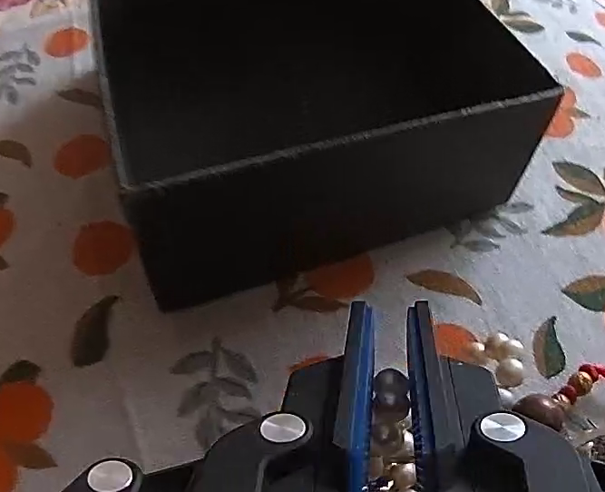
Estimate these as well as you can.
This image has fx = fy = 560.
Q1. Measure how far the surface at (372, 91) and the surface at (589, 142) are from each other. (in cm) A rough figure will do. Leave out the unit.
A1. 10

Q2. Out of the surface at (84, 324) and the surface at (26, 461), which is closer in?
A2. surface at (26, 461)

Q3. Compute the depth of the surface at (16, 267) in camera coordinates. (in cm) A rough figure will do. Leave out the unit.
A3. 17

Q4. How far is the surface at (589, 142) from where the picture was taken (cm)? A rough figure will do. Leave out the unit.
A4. 22

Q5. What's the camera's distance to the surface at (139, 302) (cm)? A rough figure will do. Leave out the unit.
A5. 17

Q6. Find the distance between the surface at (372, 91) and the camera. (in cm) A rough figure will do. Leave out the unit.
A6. 21

